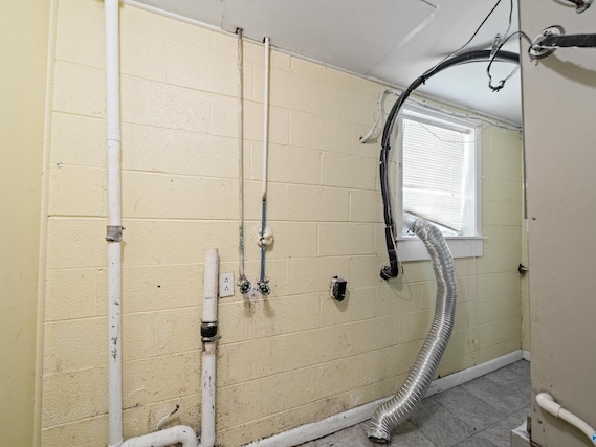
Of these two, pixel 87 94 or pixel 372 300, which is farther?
pixel 372 300

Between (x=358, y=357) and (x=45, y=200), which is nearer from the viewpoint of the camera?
(x=45, y=200)

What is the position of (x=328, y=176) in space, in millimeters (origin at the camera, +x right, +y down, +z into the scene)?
(203, -316, 1507)

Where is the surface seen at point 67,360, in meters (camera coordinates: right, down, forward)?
(-1.02, 0.61, 1.01)

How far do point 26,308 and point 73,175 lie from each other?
569 mm

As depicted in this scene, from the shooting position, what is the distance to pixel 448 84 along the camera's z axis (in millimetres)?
1726

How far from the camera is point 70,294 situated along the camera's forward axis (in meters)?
1.02

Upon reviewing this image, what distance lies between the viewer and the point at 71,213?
1018 millimetres

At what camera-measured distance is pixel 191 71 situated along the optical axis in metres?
1.21

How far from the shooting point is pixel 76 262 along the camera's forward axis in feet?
3.36

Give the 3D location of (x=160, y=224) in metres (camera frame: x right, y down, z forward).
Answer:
(-0.69, 0.00, 1.15)

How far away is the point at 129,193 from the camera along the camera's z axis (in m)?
1.10

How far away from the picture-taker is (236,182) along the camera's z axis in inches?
50.3

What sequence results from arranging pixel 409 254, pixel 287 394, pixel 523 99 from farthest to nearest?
pixel 409 254 → pixel 287 394 → pixel 523 99

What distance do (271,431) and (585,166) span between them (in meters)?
1.81

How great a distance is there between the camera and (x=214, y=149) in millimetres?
1240

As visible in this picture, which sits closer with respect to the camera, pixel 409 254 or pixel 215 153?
pixel 215 153

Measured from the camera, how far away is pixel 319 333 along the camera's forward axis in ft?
4.80

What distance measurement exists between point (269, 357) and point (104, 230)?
1.10 meters

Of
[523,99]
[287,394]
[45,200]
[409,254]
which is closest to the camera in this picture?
[523,99]

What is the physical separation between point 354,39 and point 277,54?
46cm

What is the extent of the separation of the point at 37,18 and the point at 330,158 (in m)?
1.46

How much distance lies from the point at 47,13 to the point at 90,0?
0.62 ft
